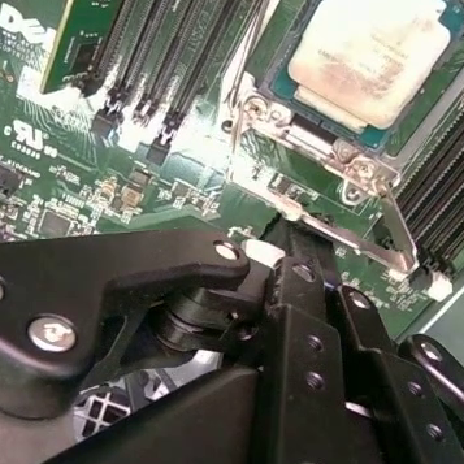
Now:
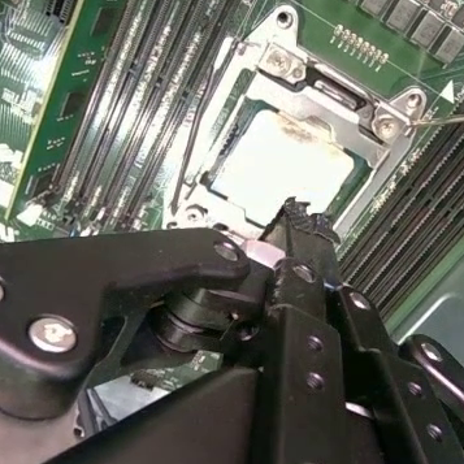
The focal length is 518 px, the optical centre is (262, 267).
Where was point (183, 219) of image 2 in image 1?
[243, 113]
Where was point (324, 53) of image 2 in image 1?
out of view
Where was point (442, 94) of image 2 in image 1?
out of view
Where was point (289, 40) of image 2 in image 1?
out of view
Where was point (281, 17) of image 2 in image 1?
out of view
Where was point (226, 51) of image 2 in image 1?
out of view
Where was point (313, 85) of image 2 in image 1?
out of view
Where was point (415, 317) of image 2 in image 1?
out of view
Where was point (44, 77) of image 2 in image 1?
out of view
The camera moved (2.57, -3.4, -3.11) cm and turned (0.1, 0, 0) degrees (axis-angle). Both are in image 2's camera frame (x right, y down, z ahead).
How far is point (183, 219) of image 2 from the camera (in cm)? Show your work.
Same point in image 1: (243, 113)
Lens distortion: small
Corrected for the turn = (243, 113) rotated by (-0.1, 0, 0) degrees = (243, 114)
Parallax in y = 114 − 219 = -105 px
Pixels from centre = 114 − 267 = -153 px
Depth = (focal length × move down − pixels from centre × move ahead) / parallax = (518 × (-3.4) − (-153) × (-3.11)) / (-105) = (-1761.2 − 475.83) / (-105) = -2237.03 / (-105) = 21.3 cm
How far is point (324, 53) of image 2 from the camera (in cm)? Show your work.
Same point in image 1: out of view, so can't triangulate
Estimated depth ≈ 18.2 cm
